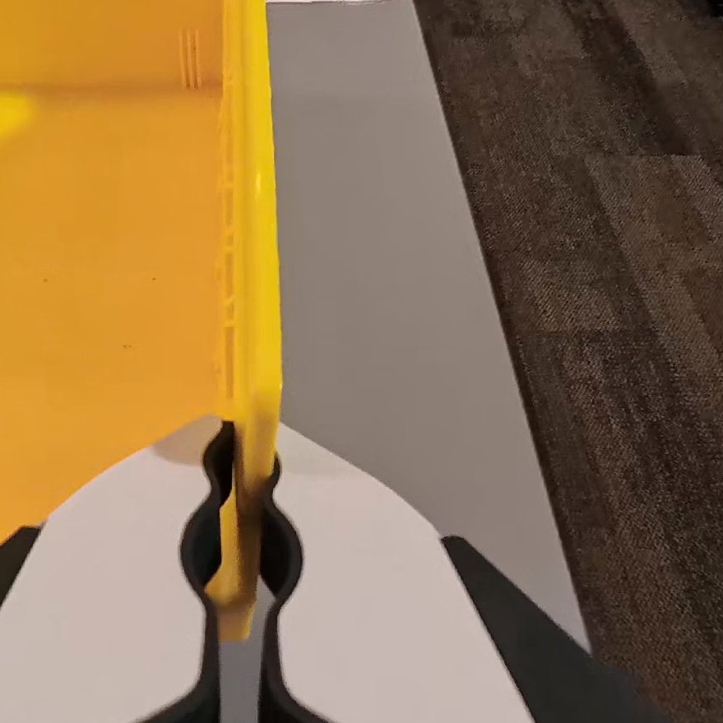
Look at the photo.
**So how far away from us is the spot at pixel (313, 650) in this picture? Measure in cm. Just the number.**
7.4

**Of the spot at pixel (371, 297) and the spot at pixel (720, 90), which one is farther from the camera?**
spot at pixel (720, 90)

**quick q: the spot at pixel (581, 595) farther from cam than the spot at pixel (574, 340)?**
No

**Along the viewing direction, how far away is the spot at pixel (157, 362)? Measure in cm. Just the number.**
22.5

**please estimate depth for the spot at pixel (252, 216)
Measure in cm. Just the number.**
13.1

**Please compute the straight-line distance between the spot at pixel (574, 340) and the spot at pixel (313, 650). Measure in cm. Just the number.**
125.1

